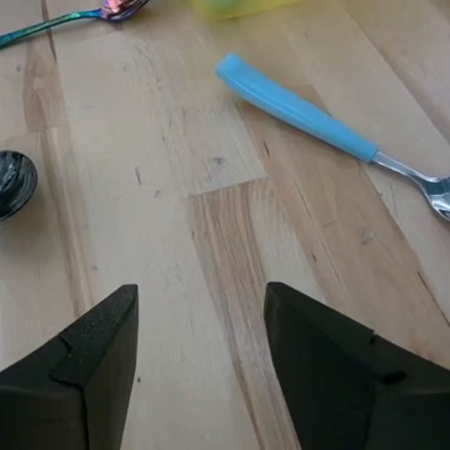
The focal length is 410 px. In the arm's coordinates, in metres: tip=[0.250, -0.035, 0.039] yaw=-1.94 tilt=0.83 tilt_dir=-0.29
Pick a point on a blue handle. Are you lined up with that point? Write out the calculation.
Blue handle: pixel (246, 81)
Spot straight below the gripper: (205, 343)
Offset right in the image ≈ 0.026 m
Offset up in the image ≈ 0.125 m
Image right, in the arm's axes = (cos(yaw), sin(yaw)) = (cos(-1.94), sin(-1.94)) = (-0.361, -0.933)
Image up, in the arm's axes = (-sin(yaw), cos(yaw)) = (0.933, -0.361)
Move = offset right × image right + offset up × image up = 0.026 × (-0.361, -0.933) + 0.125 × (0.933, -0.361) = (0.107, -0.069) m
Goal = tip + move = (0.250, -0.035) + (0.107, -0.069) = (0.357, -0.104) m
Length of the move = √(0.107² + (-0.069)²) = 0.127 m
Lined up (within 0.02 m)? 0.127 ≥ 0.02, so no
